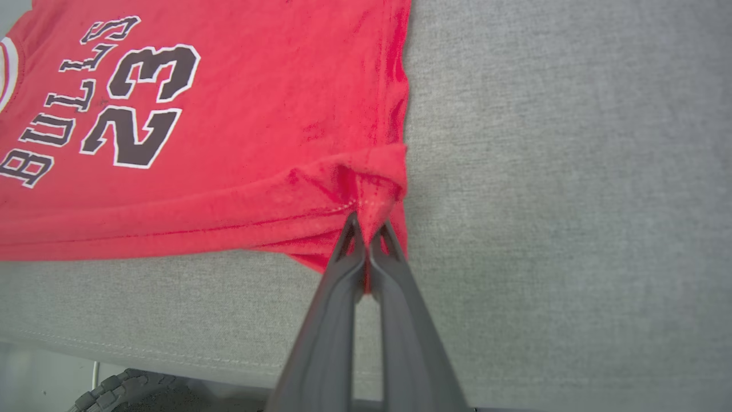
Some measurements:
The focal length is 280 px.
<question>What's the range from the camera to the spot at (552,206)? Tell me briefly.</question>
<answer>Around 12 cm.</answer>
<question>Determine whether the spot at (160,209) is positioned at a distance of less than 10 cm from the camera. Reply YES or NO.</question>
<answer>NO.</answer>
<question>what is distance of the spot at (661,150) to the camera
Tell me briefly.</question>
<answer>It's roughly 12 cm from the lens.</answer>
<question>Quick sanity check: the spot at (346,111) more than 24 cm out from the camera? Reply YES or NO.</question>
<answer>NO.</answer>
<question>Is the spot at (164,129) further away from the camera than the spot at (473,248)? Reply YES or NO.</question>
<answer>YES.</answer>
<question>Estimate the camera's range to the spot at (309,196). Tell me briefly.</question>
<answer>Around 14 cm.</answer>
